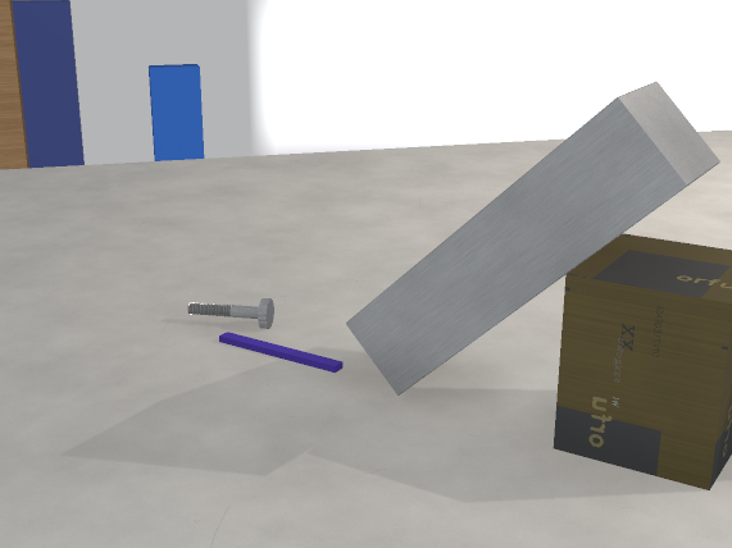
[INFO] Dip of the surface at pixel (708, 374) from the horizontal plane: 90°
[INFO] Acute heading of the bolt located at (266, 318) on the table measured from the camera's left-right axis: 11°
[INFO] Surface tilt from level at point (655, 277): 0°
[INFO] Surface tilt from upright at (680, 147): 44°
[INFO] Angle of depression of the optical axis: 19°
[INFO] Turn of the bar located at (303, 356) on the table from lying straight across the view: 32°
